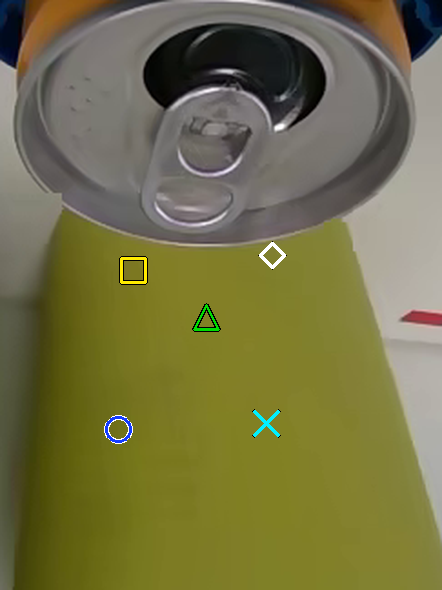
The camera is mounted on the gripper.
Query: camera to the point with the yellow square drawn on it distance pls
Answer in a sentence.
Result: The camera is 307 mm from the point with the yellow square drawn on it.
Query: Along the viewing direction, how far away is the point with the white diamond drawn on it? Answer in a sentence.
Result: The point with the white diamond drawn on it sits about 307 mm away.
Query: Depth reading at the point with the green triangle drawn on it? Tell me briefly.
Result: Somewhere near 287 mm.
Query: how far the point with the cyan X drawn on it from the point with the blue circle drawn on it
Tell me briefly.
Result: 56 mm or so.
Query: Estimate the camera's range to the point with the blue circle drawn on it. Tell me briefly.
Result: Maybe 271 mm.
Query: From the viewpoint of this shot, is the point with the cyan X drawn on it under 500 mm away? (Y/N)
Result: Y
